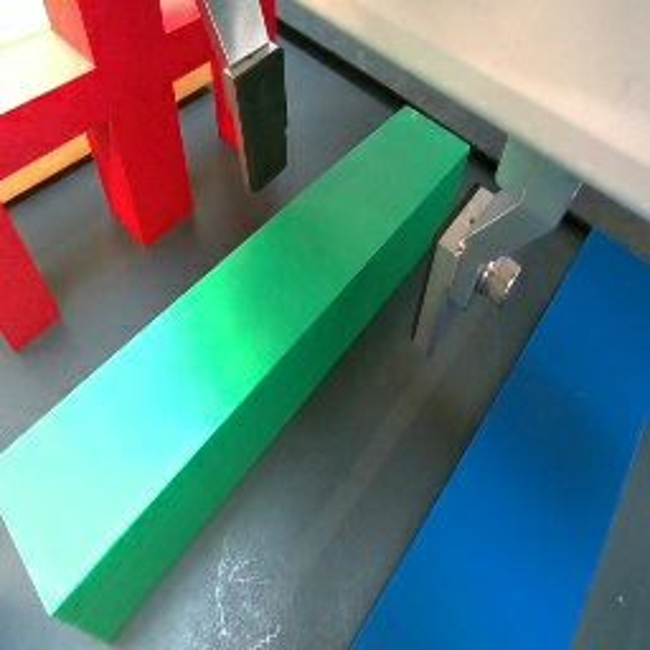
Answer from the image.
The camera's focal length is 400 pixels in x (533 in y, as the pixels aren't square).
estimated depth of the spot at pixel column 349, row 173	169 millimeters
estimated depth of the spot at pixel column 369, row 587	128 millimeters
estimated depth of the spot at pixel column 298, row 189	220 millimeters
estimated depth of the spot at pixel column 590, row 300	143 millimeters
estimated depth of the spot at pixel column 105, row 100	147 millimeters
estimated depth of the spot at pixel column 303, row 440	151 millimeters
